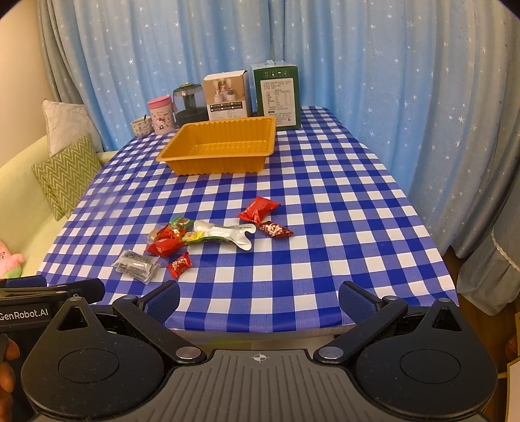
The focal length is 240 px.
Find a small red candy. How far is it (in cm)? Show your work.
Position in the image: (260, 207)
Edges: (251, 203), (265, 217)
Apparent span = sqrt((265 - 251)^2 + (217 - 203)^2) = 20 px
True span: about 3.3 cm
Distance from the camera = focal length * true span / apparent span = 240 * 3.3 / 20 = 39.6 cm
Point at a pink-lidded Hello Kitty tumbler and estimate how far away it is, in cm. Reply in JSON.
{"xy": [161, 109], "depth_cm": 76.4}
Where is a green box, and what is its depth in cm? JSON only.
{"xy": [277, 88], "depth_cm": 60.8}
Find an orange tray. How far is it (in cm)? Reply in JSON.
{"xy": [237, 145], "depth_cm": 63.8}
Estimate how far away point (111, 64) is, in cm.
95.7
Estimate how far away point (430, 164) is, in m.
0.90
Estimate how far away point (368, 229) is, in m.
0.38
